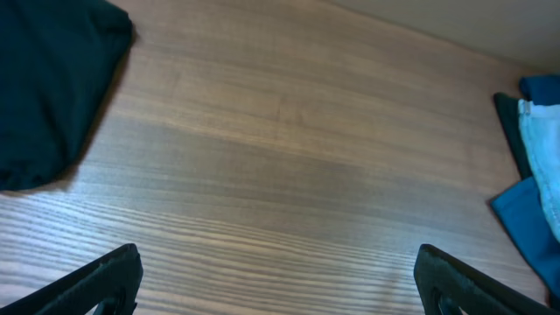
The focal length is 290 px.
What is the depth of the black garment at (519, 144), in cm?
62.7
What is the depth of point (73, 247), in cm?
30.8
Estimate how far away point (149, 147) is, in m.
0.38
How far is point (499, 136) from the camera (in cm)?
57.6
